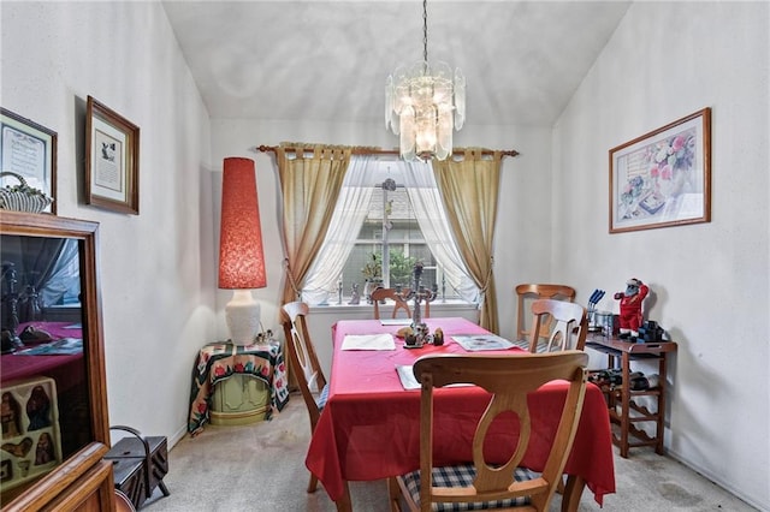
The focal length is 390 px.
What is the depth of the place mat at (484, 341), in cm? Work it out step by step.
Edge pixels: (451, 336), (517, 346)
Real size ≈ 36.2 cm
Size in pixels = sqrt((517 - 451)^2 + (346 - 336)^2) = 67 px
Distance = focal length * real size / size in pixels = 390 * 36.2 / 67 = 210.7 cm
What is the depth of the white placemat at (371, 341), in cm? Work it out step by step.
Edge pixels: (341, 343), (395, 342)
Real size ≈ 29.1 cm
Size in pixels = sqrt((395 - 341)^2 + (343 - 342)^2) = 54 px
Distance = focal length * real size / size in pixels = 390 * 29.1 / 54 = 210.2 cm
